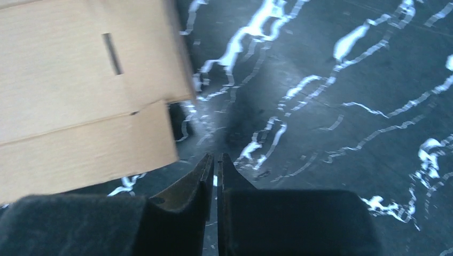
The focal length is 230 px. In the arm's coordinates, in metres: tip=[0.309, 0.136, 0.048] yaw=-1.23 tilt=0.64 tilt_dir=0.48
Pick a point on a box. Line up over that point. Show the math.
Box: pixel (96, 69)
Where the gripper would land: (220, 142)
Offset right in the picture ~ -0.094 m
Offset up in the picture ~ 0.057 m
Picture right, in the arm's axes = (cos(yaw), sin(yaw)) = (cos(-1.23), sin(-1.23)) = (0.334, -0.942)
Picture up, in the arm's axes = (-sin(yaw), cos(yaw)) = (0.942, 0.334)
Move = offset right * picture right + offset up * picture up = -0.094 * (0.334, -0.942) + 0.057 * (0.942, 0.334) = (0.022, 0.108) m
Goal = tip + move = (0.309, 0.136) + (0.022, 0.108) = (0.331, 0.244) m
Distance to move = sqrt(0.022**2 + 0.108**2) = 0.110 m
Lined up before moving (within 0.02 m)? 0.110 >= 0.02, so no
